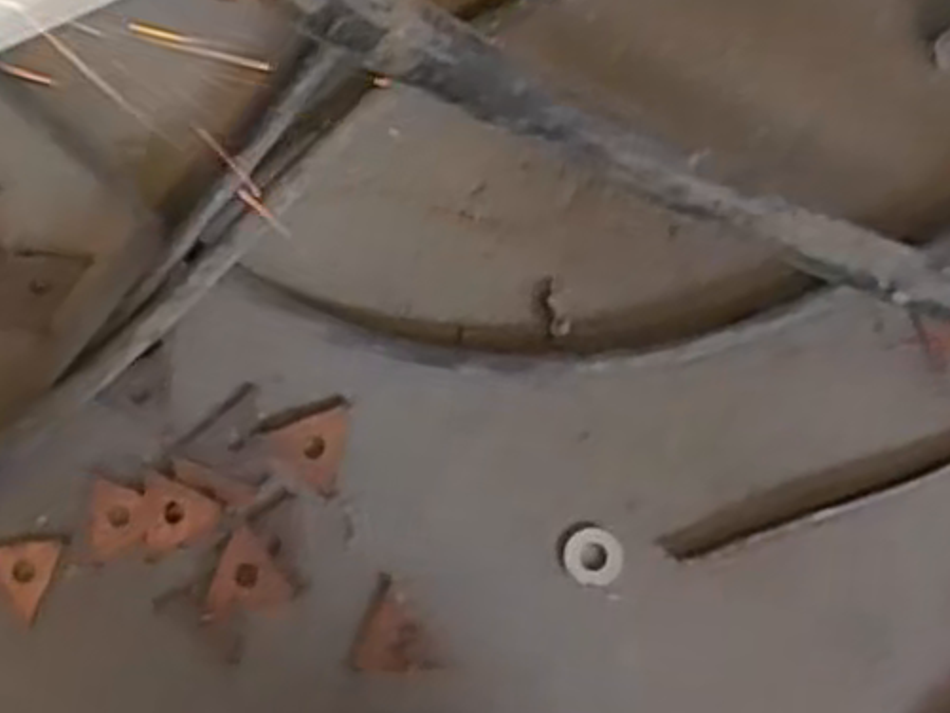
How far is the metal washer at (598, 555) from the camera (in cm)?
58.1
